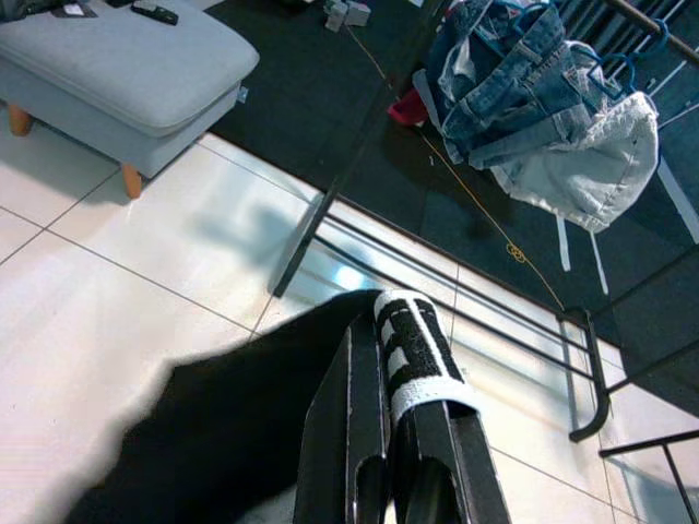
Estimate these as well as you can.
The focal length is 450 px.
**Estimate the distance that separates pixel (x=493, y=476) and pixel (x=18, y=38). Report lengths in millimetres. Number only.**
1102

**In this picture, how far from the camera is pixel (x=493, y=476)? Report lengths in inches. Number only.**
2.5

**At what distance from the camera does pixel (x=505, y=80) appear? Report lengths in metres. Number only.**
0.727

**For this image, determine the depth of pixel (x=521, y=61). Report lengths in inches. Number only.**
28.2

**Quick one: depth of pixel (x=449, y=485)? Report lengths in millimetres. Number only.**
62

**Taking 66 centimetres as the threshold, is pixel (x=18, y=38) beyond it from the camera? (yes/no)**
yes

